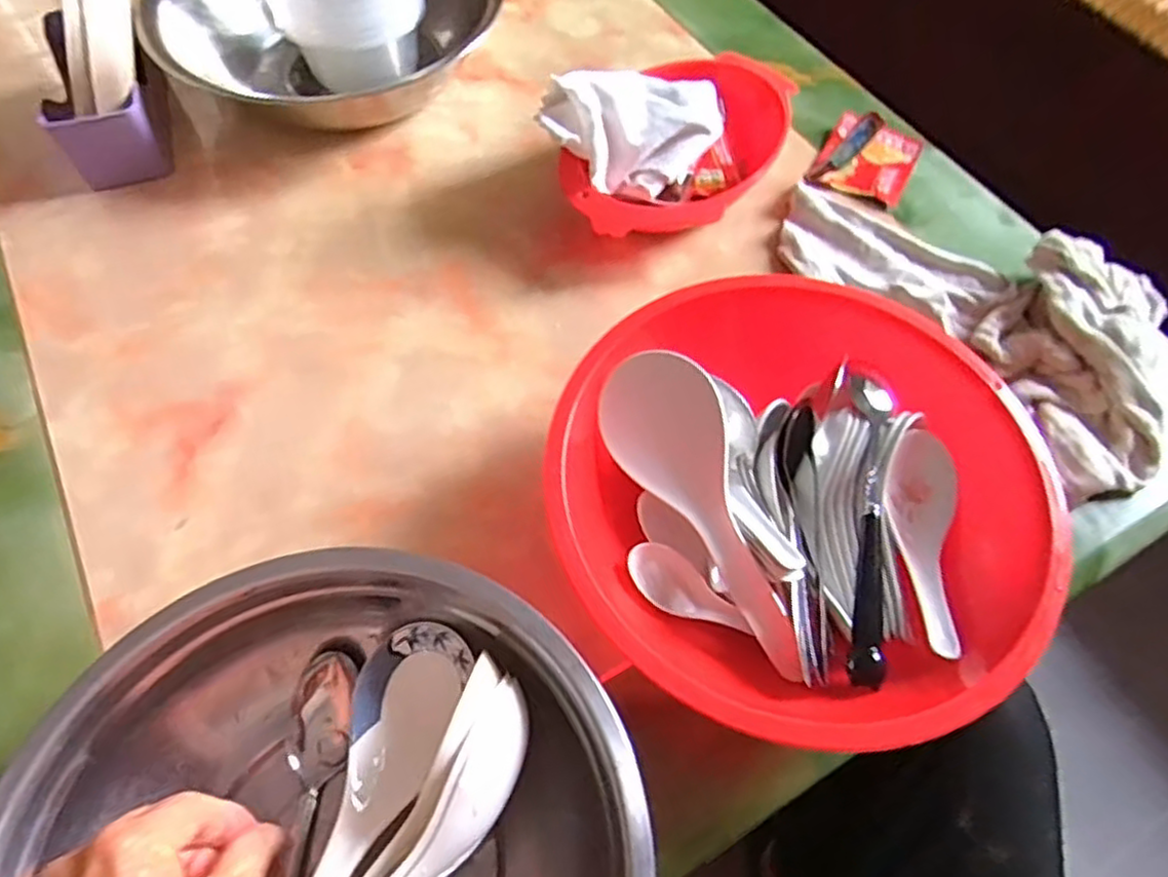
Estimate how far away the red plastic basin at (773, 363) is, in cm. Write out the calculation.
Edges: (543, 504), (1067, 507)
Real size ≈ 28.0 cm
Size in the image = sqrt((1067 - 543)^2 + (507 - 504)^2) = 524 px
Focal length ≈ 710 px
Depth = focal length * real size / size in the image = 710 * 28.0 / 524 = 37.9 cm
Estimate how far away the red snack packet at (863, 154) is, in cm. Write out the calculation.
Edges: (825, 139), (910, 179)
Real size ≈ 7.5 cm
Size in the image = sqrt((910 - 825)^2 + (179 - 139)^2) = 94 px
Depth = focal length * real size / size in the image = 710 * 7.5 / 94 = 56.6 cm
